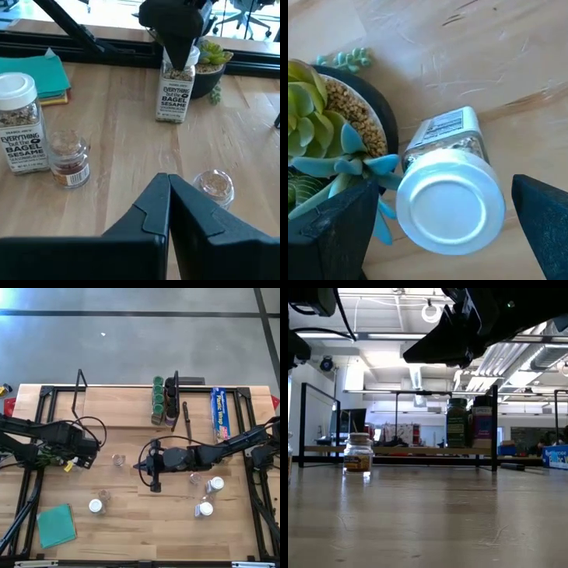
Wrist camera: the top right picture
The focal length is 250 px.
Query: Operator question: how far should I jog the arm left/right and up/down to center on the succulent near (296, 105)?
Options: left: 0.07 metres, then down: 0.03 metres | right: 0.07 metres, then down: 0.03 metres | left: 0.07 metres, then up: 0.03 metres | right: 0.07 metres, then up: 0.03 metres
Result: left: 0.07 metres, then up: 0.03 metres
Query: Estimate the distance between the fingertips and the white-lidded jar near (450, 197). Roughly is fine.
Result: 0.01 metres
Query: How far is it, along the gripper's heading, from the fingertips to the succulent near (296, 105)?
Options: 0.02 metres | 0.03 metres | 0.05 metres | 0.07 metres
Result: 0.03 metres
